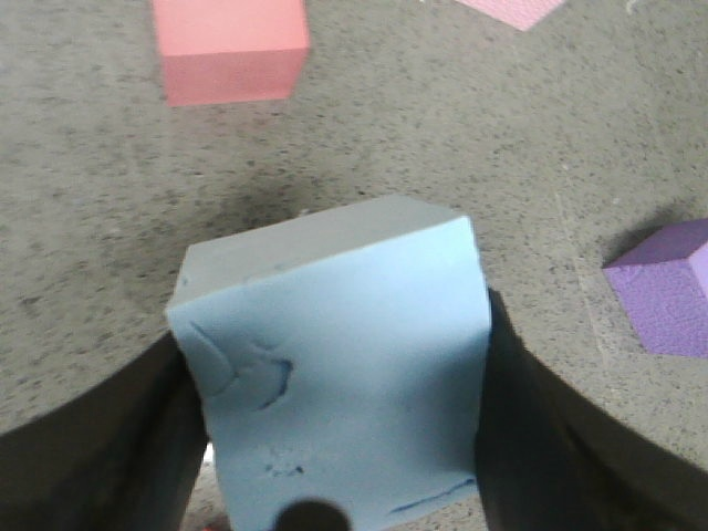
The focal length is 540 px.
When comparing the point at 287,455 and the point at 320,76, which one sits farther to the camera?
the point at 320,76

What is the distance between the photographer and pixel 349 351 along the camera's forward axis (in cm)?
10.4

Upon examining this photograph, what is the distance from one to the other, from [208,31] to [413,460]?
18.4cm

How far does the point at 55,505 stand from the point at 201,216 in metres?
0.217

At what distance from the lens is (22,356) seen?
0.241 m

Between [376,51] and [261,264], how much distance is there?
23.2 centimetres

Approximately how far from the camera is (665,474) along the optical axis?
6.7cm

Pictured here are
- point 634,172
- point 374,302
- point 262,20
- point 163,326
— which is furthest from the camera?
point 634,172

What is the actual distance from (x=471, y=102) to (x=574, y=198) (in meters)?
0.087

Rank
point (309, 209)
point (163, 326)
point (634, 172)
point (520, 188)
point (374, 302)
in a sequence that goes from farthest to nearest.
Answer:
point (634, 172)
point (520, 188)
point (309, 209)
point (163, 326)
point (374, 302)

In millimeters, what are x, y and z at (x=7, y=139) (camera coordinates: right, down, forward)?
(-159, -46, 250)

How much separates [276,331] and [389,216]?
0.126ft

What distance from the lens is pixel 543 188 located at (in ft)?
1.074

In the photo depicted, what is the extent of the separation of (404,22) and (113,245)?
0.200m

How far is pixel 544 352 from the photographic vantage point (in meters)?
0.315

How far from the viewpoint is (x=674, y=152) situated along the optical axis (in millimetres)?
358

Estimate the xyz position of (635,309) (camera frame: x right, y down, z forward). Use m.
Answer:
(0.165, 0.040, 0.322)

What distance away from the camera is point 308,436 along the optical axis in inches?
4.22

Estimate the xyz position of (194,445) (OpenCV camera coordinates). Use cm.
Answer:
(-3.1, 3.9, 10.4)

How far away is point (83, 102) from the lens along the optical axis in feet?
0.855

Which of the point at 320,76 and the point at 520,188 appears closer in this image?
the point at 320,76

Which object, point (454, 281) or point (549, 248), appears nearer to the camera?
point (454, 281)

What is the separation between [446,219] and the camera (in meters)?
0.106
